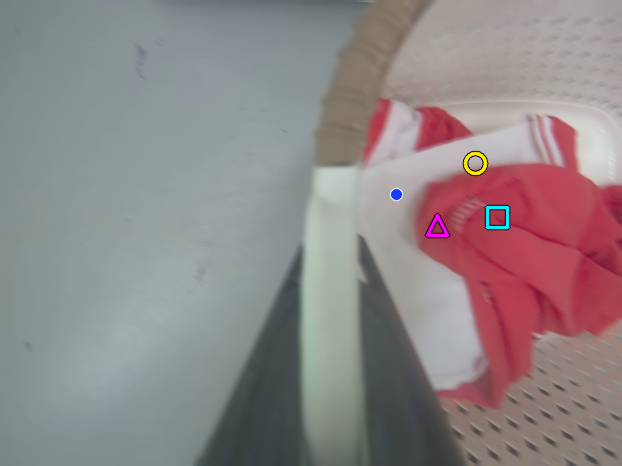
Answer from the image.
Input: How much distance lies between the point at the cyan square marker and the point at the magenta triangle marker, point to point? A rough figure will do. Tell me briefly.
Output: Roughly 0.03 m.
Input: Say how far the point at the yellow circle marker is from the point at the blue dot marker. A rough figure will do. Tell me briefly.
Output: Approximately 0.05 m.
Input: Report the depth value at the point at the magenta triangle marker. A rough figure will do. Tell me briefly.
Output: 0.16 m or so.
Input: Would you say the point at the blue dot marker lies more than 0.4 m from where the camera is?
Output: No.
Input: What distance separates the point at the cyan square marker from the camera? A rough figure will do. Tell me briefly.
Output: Close to 0.15 m.
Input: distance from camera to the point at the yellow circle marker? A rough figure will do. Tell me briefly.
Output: Around 0.17 m.
